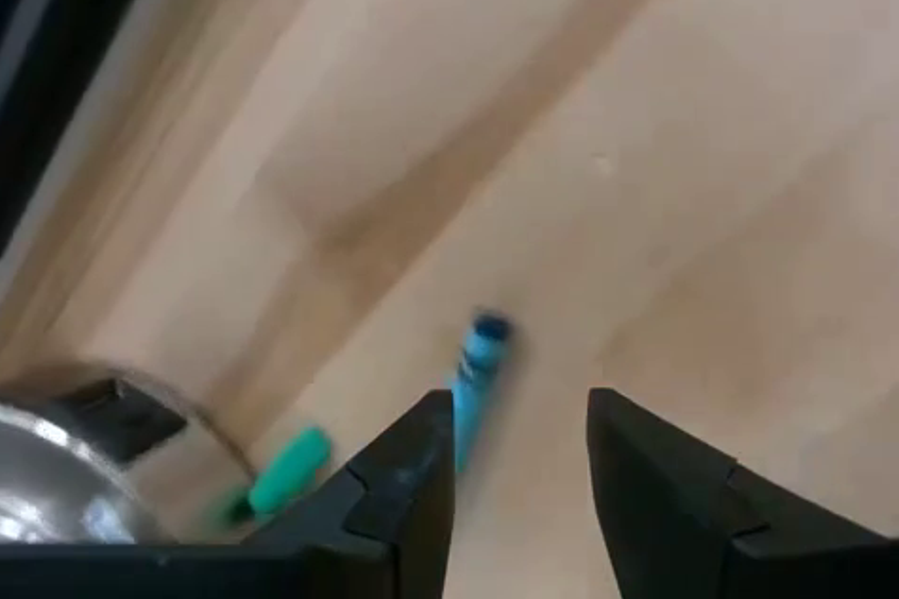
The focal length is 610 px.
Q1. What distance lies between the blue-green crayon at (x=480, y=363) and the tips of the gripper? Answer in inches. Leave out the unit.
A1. 1.1

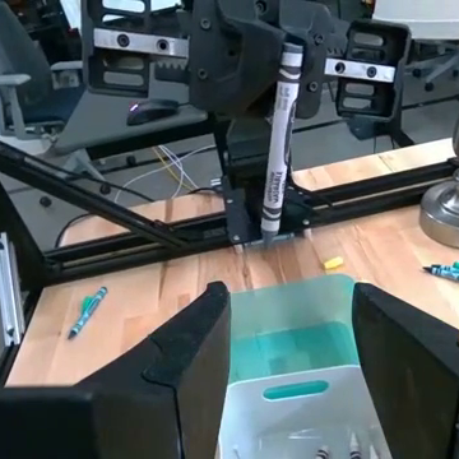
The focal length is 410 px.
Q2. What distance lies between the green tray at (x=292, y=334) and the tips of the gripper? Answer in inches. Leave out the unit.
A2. 15.5

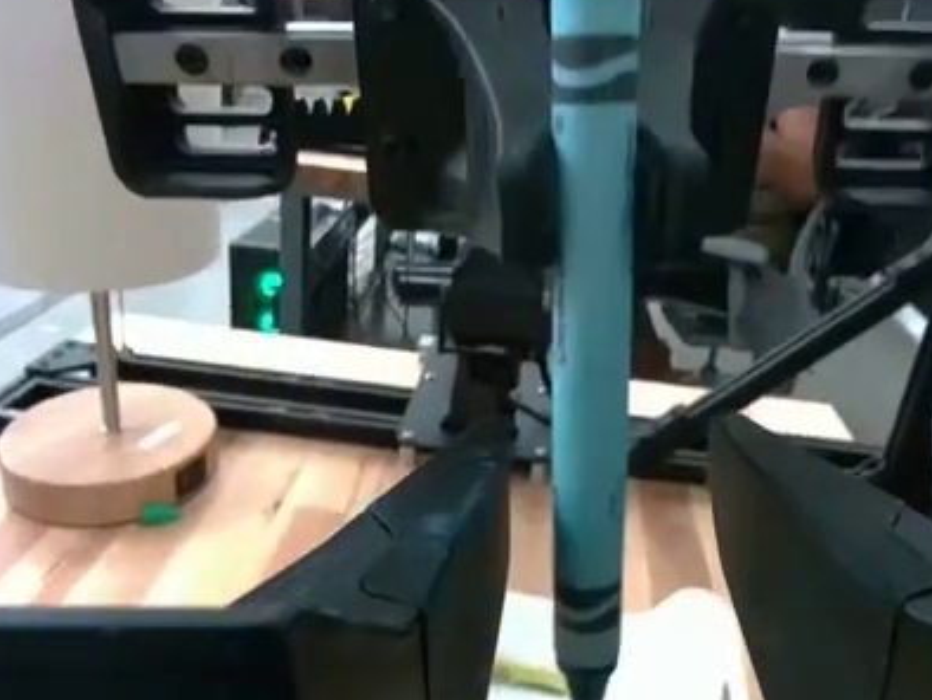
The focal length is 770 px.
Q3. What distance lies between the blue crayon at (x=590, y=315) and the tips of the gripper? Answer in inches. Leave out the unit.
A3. 1.0

